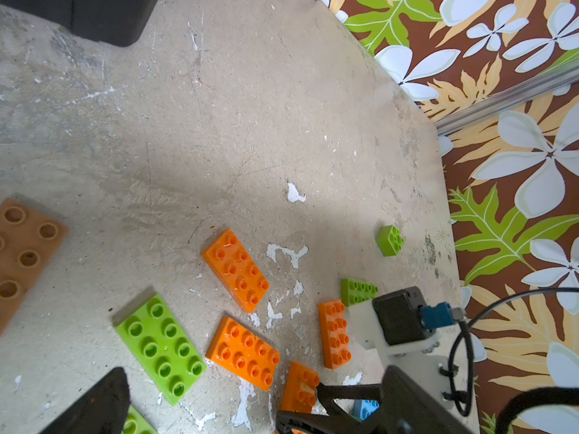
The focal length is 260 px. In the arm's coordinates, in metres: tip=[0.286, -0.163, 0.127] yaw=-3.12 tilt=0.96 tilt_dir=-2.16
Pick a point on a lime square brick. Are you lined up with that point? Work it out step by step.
Lime square brick: at (149, 330)
Going straight down, the gripper lands at: (158, 350)
Error right in the image ≈ -0.006 m
Error up in the image ≈ 0.011 m
Image right, in the arm's axes = (cos(yaw), sin(yaw)) = (cos(-3.12), sin(-3.12)) = (-1.000, -0.022)
Image up, in the arm's axes = (-sin(yaw), cos(yaw)) = (0.022, -1.000)
Move = error right × image right + error up × image up = -0.006 × (-1.000, -0.022) + 0.011 × (0.022, -1.000) = (0.006, -0.011) m
New position = tip + move = (0.286, -0.163) + (0.006, -0.011) = (0.292, -0.174) m
Length of the move = √(0.006² + (-0.011)²) = 0.013 m
Lined up (within 0.02 m)? 0.013 < 0.02, so yes
